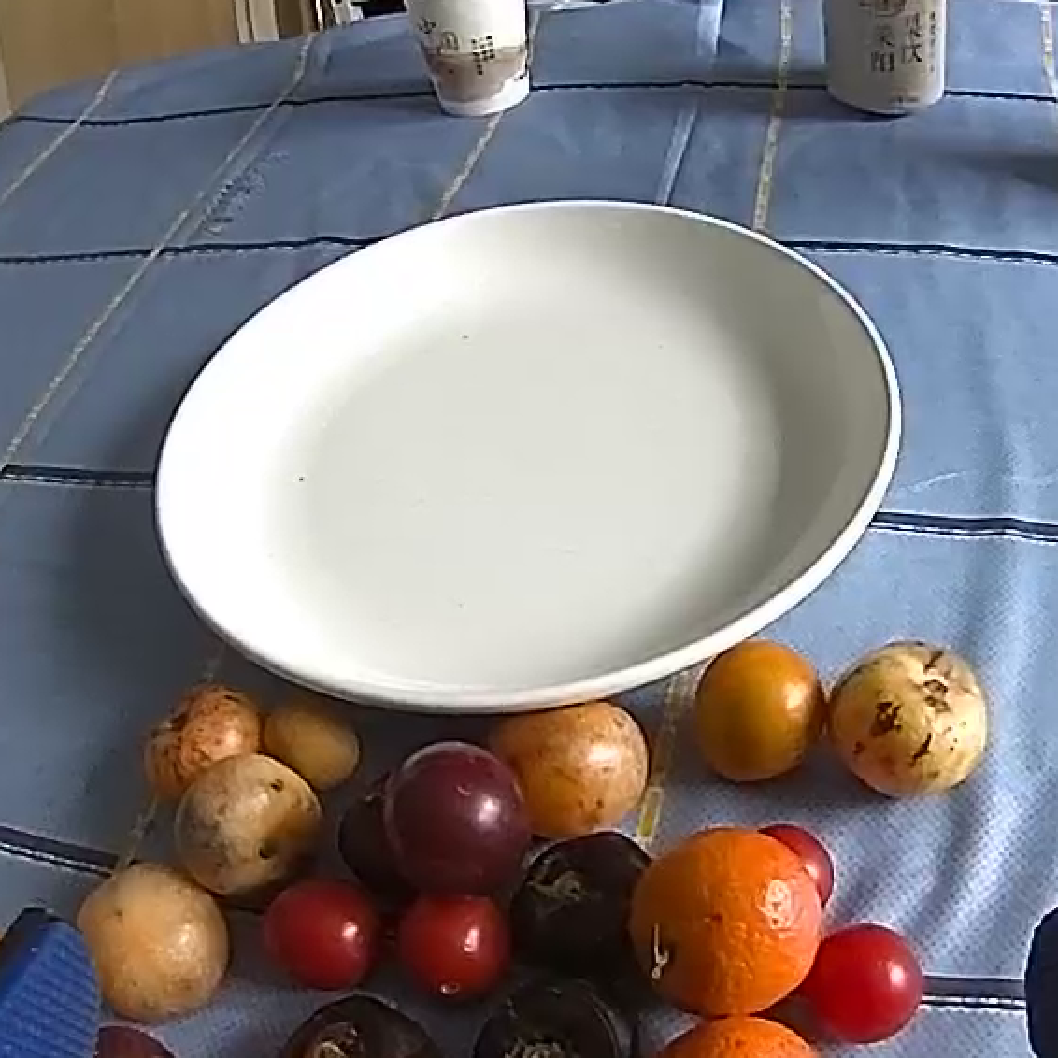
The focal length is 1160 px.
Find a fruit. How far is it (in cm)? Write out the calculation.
Position in the image: (546, 888)
Opposite edges: (559, 973), (590, 834)
Span in the image = √((590 - 559)² + (973 - 834)²) = 142 px
True span ≈ 3.8 cm
Depth = focal length · true span / span in the image = 1160 · 3.8 / 142 = 31.0 cm
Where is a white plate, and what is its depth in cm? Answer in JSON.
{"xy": [528, 458], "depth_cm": 41.0}
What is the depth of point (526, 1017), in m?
0.267
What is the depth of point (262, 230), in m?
0.559
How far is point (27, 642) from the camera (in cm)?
39.9
